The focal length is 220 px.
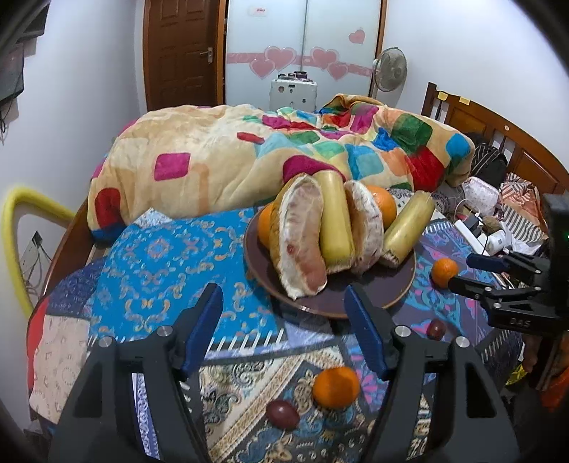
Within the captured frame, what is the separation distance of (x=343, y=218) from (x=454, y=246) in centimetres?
21.1

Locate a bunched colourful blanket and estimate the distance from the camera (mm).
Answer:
(248, 153), 513 mm

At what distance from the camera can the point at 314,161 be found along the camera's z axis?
1.503 ft

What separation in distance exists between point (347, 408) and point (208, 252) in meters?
0.21

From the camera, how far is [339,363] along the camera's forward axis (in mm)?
154

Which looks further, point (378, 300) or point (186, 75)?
point (186, 75)

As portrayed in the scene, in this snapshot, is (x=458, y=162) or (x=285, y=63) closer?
(x=458, y=162)

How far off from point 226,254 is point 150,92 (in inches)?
105.90

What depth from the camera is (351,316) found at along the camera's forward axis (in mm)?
98

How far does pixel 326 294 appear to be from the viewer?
20.0 cm

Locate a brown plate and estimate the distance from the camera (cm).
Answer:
(392, 293), 18.7 cm

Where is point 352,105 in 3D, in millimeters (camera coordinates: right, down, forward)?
(328, -602, 900)

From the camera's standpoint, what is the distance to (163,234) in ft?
0.84

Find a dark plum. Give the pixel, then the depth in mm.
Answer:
(283,414), 111 mm

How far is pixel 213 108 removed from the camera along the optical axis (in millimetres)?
800

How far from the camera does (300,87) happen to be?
1.42 meters

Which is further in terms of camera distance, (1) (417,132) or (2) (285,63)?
(2) (285,63)

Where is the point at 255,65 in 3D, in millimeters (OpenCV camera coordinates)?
(-253, -1446, 1522)

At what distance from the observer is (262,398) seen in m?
0.13

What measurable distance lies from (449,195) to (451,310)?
25.39 inches

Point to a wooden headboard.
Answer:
(499, 135)
